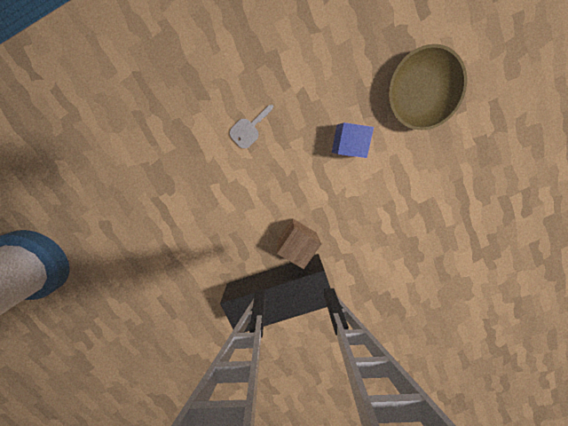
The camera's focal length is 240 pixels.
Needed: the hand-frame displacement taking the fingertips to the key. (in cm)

left 4.6, up 12.1, forward 13.1

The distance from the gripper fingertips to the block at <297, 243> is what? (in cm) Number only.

9.7

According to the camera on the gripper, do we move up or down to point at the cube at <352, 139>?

up

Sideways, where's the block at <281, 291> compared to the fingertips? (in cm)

left 0.9

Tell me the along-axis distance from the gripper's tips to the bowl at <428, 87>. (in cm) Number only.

13.2

